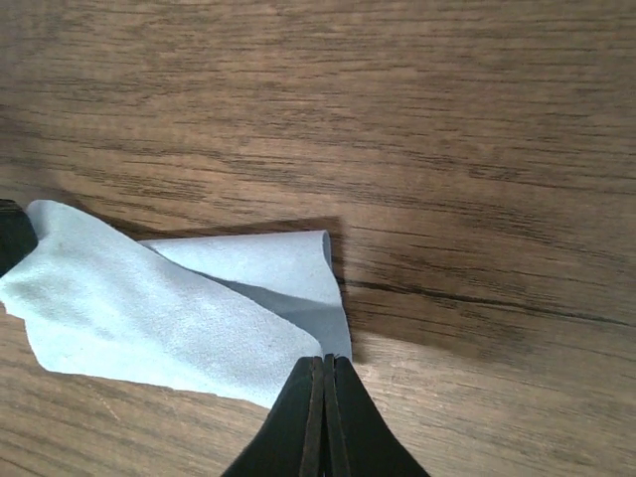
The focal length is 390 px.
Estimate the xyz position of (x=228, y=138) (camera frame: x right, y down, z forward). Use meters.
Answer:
(-0.025, -0.028, 0.110)

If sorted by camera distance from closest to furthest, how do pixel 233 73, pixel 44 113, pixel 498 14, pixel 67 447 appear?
pixel 498 14, pixel 233 73, pixel 44 113, pixel 67 447

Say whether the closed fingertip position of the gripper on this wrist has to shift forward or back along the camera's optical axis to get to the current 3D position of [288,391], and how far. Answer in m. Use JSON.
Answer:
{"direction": "back", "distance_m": 0.022}

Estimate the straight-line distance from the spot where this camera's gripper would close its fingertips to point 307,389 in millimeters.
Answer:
21

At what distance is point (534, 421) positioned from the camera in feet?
0.328

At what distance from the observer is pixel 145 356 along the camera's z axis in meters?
0.133

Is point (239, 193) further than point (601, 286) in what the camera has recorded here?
Yes

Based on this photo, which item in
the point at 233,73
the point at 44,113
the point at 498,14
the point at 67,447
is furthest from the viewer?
the point at 67,447

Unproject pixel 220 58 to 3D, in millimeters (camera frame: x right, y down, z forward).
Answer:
(-26, -49, 105)

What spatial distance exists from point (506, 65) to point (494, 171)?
2.3 centimetres

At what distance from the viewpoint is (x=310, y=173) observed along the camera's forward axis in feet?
0.343

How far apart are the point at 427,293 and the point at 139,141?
9.7 cm

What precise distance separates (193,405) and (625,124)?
0.150 metres

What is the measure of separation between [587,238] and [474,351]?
1.51 inches

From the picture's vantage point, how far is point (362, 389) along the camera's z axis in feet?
0.243

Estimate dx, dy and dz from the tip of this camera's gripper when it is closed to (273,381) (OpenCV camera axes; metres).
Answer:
(-0.014, 0.007, 0.018)

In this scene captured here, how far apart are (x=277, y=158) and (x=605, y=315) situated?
0.292ft

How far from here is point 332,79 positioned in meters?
0.097

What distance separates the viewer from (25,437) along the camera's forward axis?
18.0 cm

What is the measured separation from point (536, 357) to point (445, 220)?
0.136 ft

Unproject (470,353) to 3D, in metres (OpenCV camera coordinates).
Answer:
(0.041, 0.030, 0.102)

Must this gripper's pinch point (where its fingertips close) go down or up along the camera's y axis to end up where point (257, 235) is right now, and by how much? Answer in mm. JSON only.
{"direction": "up", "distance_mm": 35}

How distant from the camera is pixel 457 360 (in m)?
0.103

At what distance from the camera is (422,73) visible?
0.295ft

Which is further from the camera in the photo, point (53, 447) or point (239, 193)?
point (53, 447)

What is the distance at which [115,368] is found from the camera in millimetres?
143

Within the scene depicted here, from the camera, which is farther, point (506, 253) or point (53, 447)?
point (53, 447)
